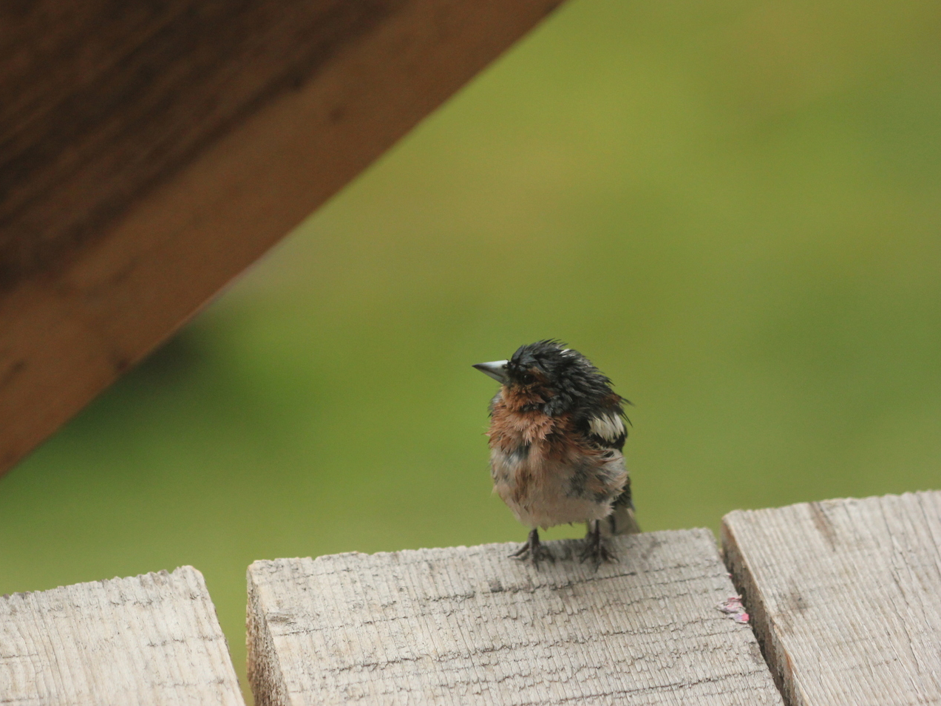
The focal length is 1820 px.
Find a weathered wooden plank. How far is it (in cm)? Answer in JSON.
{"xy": [503, 628], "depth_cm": 60.2}
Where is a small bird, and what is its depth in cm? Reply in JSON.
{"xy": [558, 448], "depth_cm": 80.3}
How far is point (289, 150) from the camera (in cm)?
46.0
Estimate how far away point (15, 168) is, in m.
0.444
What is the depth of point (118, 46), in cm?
44.2
